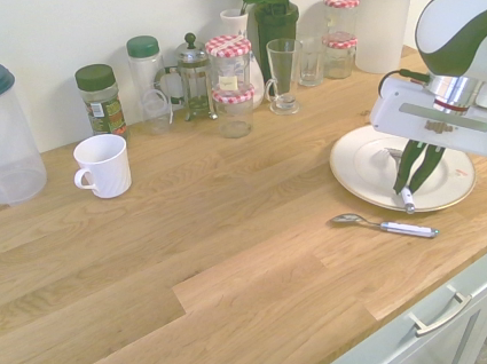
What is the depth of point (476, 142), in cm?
66.9
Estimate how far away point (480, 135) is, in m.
0.66
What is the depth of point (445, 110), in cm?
65.0
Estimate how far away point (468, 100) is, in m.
0.61
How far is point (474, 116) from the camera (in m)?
0.65
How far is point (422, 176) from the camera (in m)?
0.71
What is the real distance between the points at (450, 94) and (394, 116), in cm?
8.2
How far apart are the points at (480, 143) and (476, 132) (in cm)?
2.1
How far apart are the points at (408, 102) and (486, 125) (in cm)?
12.3
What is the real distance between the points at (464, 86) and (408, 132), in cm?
10.3
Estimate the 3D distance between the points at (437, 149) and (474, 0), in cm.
28.0
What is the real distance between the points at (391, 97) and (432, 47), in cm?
15.3
